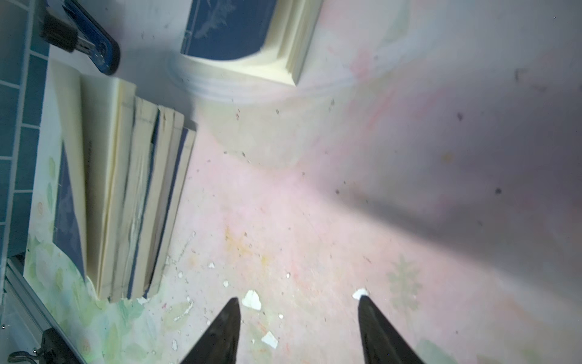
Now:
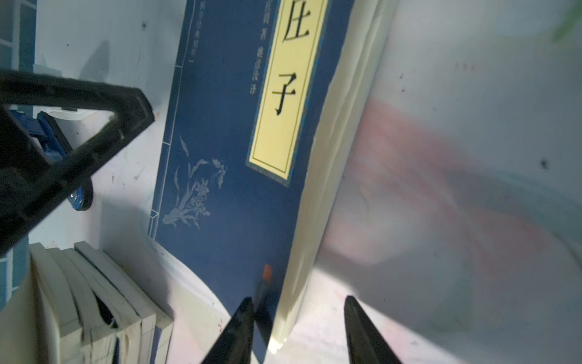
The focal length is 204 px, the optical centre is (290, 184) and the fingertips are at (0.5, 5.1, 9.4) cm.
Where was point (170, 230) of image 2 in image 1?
[201, 41]
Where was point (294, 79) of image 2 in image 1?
out of view
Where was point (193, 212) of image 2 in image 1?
[222, 15]
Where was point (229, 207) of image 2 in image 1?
out of view
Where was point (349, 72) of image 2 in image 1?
out of view
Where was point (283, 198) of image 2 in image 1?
out of view
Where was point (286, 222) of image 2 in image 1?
out of view
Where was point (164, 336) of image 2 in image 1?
[188, 139]
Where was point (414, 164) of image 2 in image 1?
out of view
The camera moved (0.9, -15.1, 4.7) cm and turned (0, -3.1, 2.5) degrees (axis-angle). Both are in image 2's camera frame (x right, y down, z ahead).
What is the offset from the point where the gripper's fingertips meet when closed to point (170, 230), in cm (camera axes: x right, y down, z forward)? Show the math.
Same point in image 1: (201, 41)
Lens distortion: small, but non-square pixels can throw off triangulation
Depth by eye ~ 14.7 cm
Right of the camera ~ -8.7 cm
Down from the camera ~ 3.1 cm
Offset = (right, down, depth) - fingertips = (-8.7, 3.1, 14.7) - (0.5, 5.1, 9.4) = (-9.2, -2.0, 5.3) cm
Between the fingers? no
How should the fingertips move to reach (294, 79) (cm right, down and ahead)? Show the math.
Same point in image 1: out of view, so can't triangulate
Depth by eye ~ 9.5 cm
Right of the camera ~ 0.2 cm
Down from the camera ~ -4.6 cm
Offset = (right, down, depth) - fingertips = (0.2, -4.6, 9.5) - (0.5, 5.1, 9.4) = (-0.3, -9.7, 0.1) cm
Between the fingers? no
